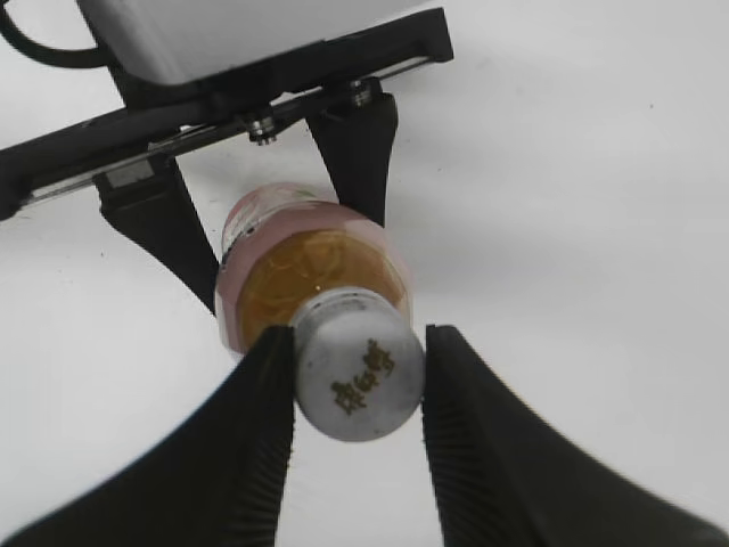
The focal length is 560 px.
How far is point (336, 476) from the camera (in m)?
0.362
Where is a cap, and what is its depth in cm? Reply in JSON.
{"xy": [360, 356], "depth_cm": 11.7}
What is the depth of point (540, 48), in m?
0.345
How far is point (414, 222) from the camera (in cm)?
34.6
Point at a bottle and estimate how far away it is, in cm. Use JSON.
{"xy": [310, 267], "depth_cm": 15.5}
